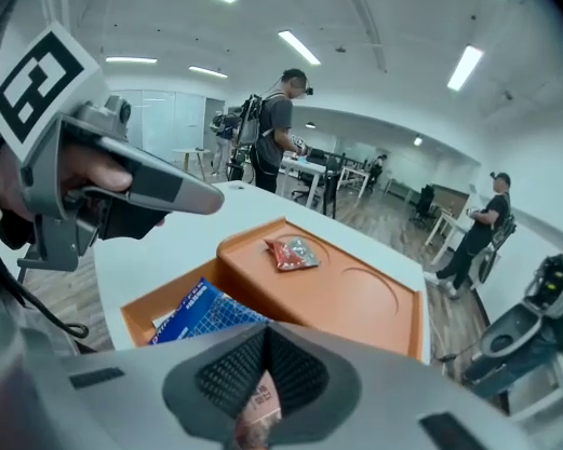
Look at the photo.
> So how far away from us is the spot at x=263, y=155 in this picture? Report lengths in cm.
126.8 cm
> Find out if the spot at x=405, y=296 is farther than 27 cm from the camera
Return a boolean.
false
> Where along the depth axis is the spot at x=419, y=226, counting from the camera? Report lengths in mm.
3716 mm
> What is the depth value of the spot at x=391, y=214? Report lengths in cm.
394.2 cm
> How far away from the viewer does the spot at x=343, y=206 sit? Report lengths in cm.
340.1 cm
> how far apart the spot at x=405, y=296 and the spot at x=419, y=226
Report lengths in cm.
501.5 cm
